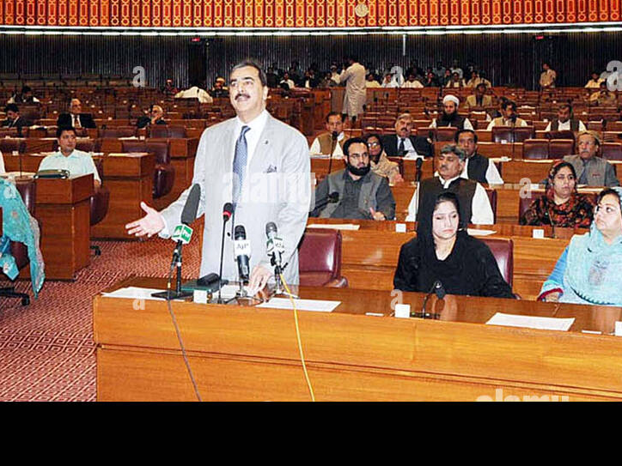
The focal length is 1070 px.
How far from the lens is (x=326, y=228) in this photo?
5233mm

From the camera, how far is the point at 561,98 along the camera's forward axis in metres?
20.3

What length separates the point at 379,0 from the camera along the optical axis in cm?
2364

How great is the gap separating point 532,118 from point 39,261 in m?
10.7

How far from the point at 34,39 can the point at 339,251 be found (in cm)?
2151

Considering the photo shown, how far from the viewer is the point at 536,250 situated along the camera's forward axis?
18.6ft

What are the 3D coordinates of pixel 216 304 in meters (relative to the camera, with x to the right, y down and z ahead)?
(-0.31, 0.23, 3.49)

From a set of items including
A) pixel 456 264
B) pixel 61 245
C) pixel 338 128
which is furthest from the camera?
pixel 338 128

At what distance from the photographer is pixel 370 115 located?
611 inches

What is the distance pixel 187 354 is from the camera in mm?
3521

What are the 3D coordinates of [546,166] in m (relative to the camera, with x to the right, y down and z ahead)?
(1.98, -0.56, 9.11)

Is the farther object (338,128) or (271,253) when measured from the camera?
(338,128)

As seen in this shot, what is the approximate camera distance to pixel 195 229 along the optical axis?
8.67 meters

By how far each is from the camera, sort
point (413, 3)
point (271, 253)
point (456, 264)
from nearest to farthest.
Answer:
point (271, 253) → point (456, 264) → point (413, 3)

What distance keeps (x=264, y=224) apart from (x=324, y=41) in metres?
23.4

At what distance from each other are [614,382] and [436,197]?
5.17ft

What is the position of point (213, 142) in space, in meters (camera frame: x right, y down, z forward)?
(-0.36, -0.33, 3.93)

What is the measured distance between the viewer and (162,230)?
3.70 m

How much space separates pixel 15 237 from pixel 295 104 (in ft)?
34.3

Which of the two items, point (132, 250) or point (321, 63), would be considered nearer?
point (132, 250)

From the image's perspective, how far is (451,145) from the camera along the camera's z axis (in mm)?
6827

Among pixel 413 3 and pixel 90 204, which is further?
pixel 413 3

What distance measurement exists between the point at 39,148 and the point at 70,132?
96.6 inches
